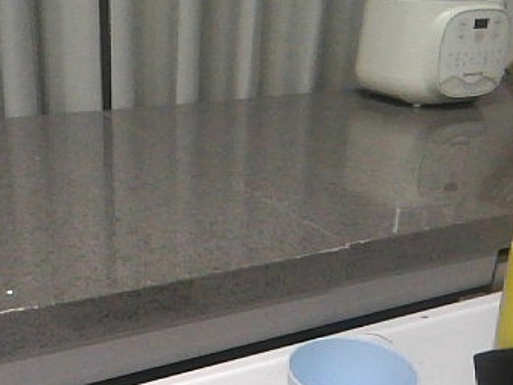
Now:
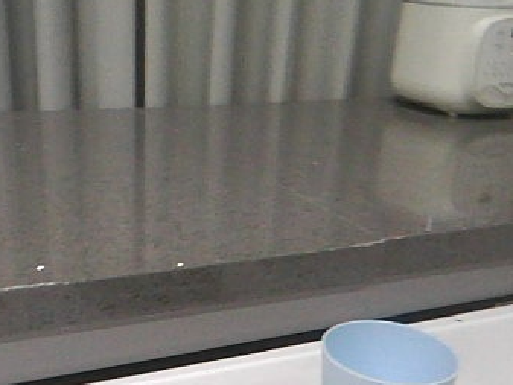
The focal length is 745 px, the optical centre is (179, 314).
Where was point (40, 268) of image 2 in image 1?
[9, 293]
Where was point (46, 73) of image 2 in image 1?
[10, 80]
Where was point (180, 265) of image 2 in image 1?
[149, 282]
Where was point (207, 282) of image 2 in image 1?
[176, 297]
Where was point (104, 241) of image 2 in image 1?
[72, 259]
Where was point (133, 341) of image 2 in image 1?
[105, 358]
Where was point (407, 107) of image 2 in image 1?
[372, 98]
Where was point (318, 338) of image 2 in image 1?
[290, 343]
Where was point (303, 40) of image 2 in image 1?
[267, 34]
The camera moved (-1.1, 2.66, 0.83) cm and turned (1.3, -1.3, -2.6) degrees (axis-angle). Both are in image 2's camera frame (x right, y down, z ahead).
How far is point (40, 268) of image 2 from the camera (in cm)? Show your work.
In image 1: (9, 293)
Lens distortion: small
With the camera's turn undone = (9, 293) rotated by (-1.3, 1.3, 2.6) degrees = (28, 303)
Disparity in y = 303 - 268 = 35 px
Pixels from centre = 303 - 314 = -11 px
Depth = (focal length * move down - pixels from centre * move ahead) / disparity = (745 * 2.66 - (-11) * 0.83) / 35 = (1981.7 - (-9.13)) / 35 = 1990.83 / 35 = 56.9 cm
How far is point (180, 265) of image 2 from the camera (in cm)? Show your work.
In image 1: (149, 282)
Lens distortion: small
With the camera's turn undone = (149, 282) rotated by (-1.3, 1.3, 2.6) degrees = (167, 298)
Disparity in y = 298 - 265 = 33 px
Pixels from centre = 298 - 314 = -16 px
Depth = (focal length * move down - pixels from centre * move ahead) / disparity = (745 * 2.66 - (-16) * 0.83) / 33 = (1981.7 - (-13.28)) / 33 = 1994.98 / 33 = 60.5 cm
